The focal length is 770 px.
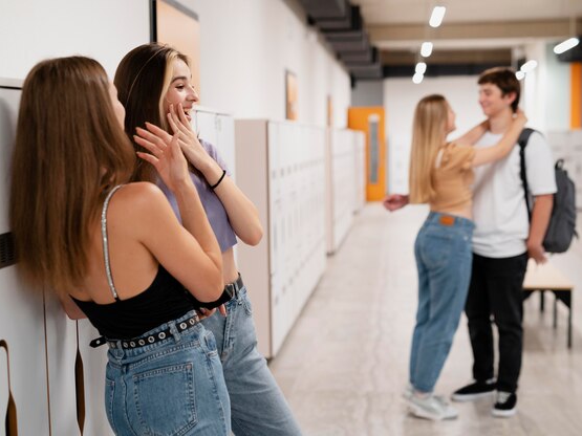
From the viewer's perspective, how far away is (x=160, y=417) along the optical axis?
1.63 m

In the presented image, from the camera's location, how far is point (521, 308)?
3.73 m

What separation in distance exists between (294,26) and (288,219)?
412 cm

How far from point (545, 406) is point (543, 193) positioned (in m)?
1.16

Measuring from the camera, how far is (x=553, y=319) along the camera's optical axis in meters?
5.80

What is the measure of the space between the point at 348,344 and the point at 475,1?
27.3ft

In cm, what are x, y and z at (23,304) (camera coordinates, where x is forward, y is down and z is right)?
(167, 19, -58)

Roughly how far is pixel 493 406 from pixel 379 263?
495 cm

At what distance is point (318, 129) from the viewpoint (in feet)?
24.4

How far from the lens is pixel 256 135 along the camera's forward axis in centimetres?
458

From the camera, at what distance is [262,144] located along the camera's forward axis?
456cm

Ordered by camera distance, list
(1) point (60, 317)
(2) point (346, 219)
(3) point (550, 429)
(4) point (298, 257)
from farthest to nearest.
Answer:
1. (2) point (346, 219)
2. (4) point (298, 257)
3. (3) point (550, 429)
4. (1) point (60, 317)

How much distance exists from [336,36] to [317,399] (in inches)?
309

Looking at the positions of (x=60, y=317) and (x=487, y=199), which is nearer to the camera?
(x=60, y=317)

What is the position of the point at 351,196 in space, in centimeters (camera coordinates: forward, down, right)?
(1277, -36, 101)

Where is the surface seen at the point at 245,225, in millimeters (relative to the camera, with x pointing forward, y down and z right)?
(2039, 21, -120)

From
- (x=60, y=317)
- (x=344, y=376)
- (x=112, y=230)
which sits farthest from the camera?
(x=344, y=376)

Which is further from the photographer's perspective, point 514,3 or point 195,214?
point 514,3

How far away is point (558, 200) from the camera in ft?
12.3

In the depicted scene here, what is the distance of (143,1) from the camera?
11.8 feet

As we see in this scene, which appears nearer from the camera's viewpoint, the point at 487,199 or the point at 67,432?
the point at 67,432

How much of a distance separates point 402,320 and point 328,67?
27.2 ft

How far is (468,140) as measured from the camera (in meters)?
3.85
